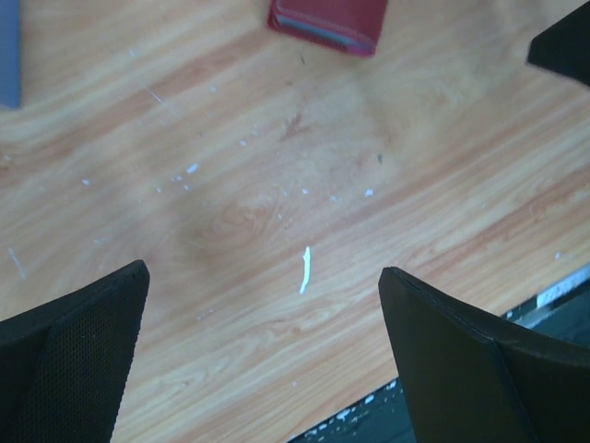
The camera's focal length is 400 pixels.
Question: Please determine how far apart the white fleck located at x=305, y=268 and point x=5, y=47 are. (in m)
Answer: 0.23 m

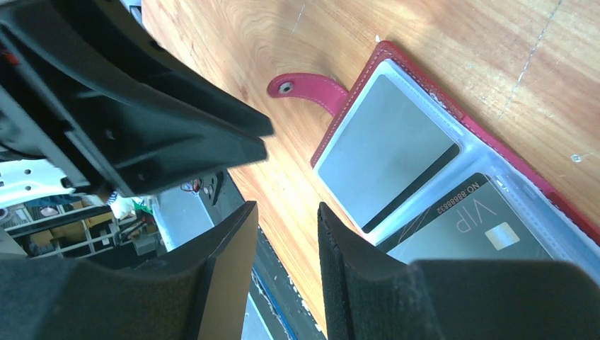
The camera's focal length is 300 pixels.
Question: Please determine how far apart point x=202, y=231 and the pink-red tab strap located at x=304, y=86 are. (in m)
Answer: 0.41 m

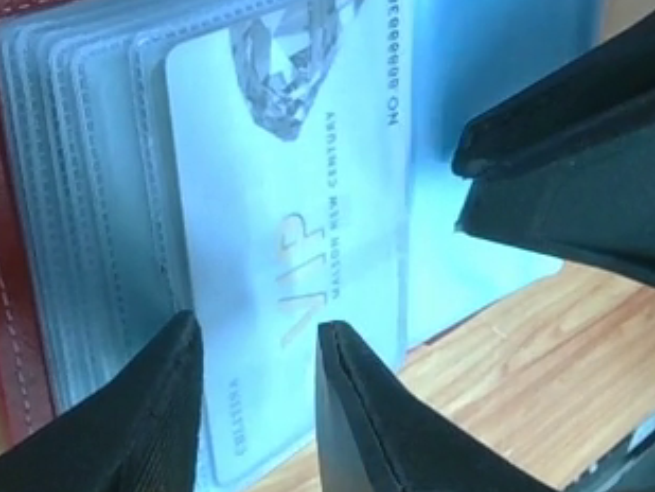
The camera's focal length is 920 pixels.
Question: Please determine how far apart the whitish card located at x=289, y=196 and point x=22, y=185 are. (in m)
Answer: 0.05 m

